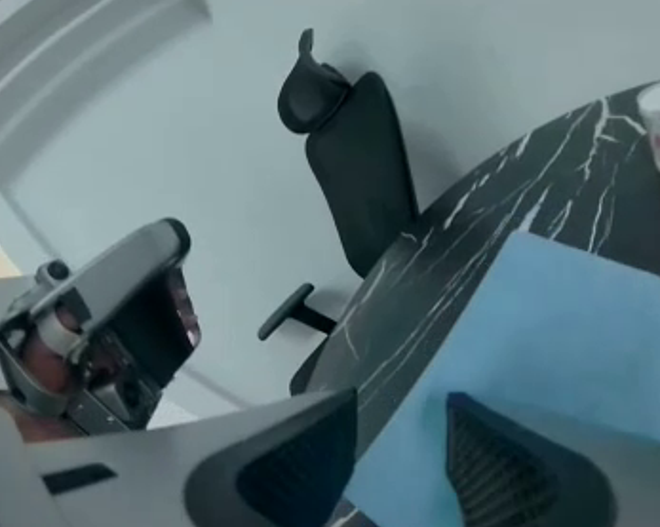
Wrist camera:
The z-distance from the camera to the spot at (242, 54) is 0.967m.
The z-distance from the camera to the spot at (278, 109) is 0.778m.
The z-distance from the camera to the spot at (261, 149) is 0.994m.
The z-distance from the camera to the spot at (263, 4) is 0.688m.
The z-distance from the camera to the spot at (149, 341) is 0.183m.
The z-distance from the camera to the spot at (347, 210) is 0.825m.
